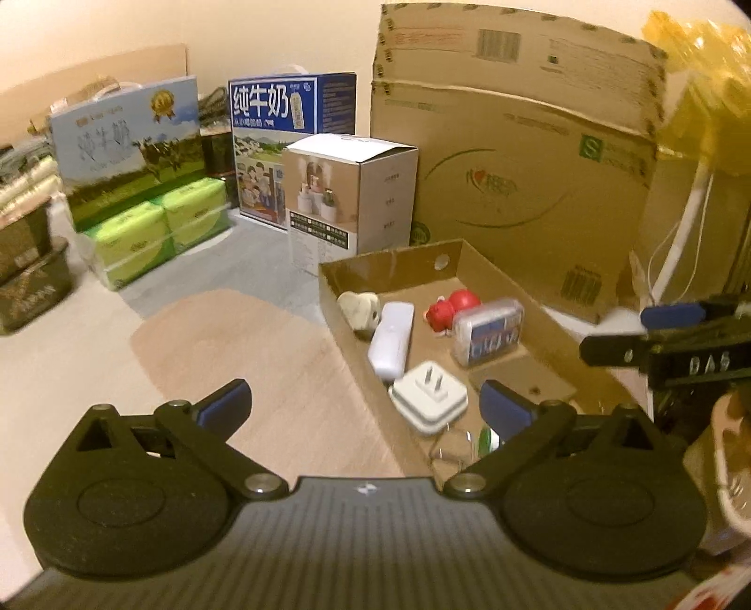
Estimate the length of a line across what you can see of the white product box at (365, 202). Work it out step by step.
True size ≈ 17.8 cm
Opposite edges: (285, 202), (413, 202)
Size in the image = 413 − 285 = 128 px
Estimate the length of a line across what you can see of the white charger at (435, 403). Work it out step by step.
True size ≈ 6.3 cm
Opposite edges: (406, 372), (453, 421)
Size in the image = √((453 − 406)² + (421 − 372)²) = 68 px
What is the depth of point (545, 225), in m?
0.402
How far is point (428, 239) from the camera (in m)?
0.516
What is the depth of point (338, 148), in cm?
40.1
